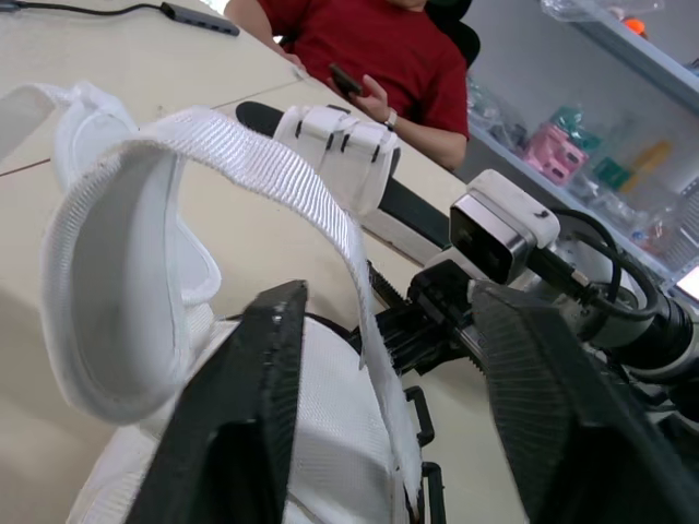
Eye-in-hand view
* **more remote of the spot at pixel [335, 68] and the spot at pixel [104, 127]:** The spot at pixel [335, 68].
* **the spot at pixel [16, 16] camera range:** 347 mm.
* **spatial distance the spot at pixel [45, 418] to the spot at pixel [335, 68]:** 849 mm.
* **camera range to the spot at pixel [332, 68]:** 869 mm.
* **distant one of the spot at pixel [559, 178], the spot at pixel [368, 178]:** The spot at pixel [559, 178].
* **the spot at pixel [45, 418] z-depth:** 154 mm.
